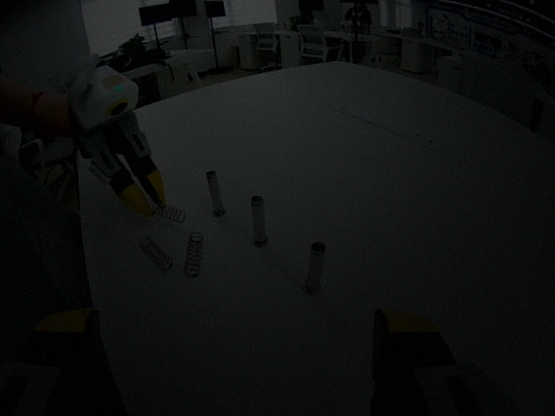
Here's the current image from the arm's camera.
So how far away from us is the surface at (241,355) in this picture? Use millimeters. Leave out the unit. 191
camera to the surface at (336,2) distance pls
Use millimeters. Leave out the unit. 5072
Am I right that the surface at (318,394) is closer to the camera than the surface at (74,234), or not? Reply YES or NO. YES
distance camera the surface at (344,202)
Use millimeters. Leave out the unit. 335
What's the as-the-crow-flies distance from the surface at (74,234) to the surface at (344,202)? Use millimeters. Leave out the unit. 394
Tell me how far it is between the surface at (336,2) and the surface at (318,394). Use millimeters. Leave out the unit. 7362
